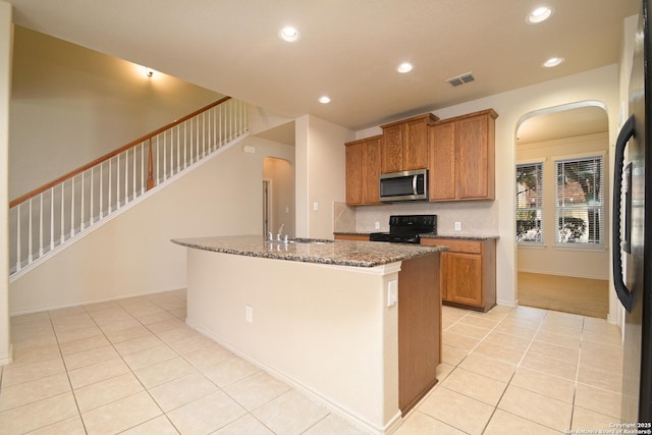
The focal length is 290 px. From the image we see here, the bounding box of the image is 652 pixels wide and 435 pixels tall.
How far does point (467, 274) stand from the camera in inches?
138

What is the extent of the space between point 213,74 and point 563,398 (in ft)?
13.3

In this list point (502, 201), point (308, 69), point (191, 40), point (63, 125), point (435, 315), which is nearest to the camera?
point (435, 315)

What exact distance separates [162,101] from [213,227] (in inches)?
106

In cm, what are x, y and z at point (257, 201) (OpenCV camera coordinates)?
(-138, -33, 583)

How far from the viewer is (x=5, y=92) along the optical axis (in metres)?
2.22

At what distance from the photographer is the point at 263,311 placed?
7.14ft

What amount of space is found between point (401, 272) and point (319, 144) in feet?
11.0

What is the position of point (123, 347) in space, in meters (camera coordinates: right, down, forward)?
(-1.76, 1.14, 2.54)

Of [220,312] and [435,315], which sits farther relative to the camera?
[220,312]

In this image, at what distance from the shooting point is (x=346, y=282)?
1.64 m

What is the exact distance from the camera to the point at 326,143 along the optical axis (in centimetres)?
475

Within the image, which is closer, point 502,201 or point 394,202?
point 502,201

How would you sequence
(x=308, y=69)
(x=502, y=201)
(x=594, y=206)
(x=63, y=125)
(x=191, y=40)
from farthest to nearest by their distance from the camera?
(x=594, y=206) > (x=63, y=125) > (x=502, y=201) > (x=308, y=69) > (x=191, y=40)

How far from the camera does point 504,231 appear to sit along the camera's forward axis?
3.76m

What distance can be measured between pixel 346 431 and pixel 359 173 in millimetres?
3880

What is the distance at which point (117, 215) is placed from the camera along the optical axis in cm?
413

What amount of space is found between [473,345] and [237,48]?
11.2 ft

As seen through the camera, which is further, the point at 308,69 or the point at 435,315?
the point at 308,69

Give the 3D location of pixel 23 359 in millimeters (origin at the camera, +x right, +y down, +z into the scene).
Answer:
(-2403, 1126, 2318)

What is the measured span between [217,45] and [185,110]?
3.83 m

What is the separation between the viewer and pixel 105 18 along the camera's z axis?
7.47 ft

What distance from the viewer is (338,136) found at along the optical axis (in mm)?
4996
